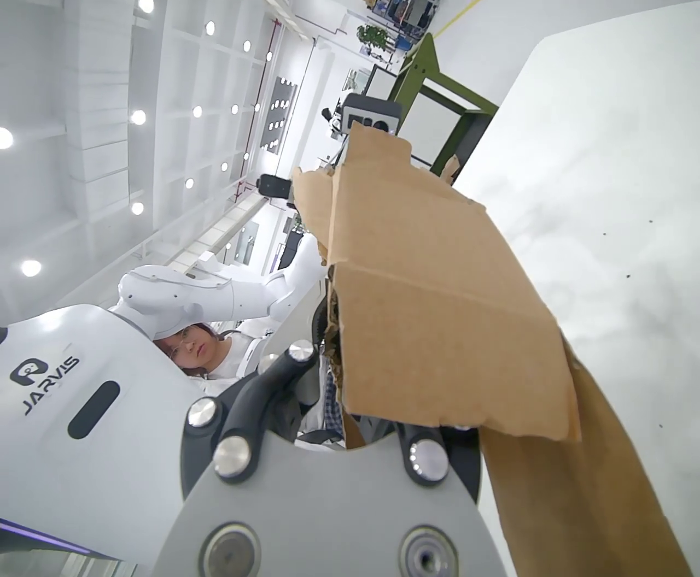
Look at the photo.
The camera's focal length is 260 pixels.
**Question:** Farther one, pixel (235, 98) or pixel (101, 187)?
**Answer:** Farther: pixel (235, 98)

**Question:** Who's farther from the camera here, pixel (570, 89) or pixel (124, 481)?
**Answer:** Farther: pixel (570, 89)

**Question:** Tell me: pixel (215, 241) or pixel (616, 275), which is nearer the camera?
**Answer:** Pixel (616, 275) is in front.

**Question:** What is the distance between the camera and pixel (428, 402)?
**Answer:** 6.6 cm or so.

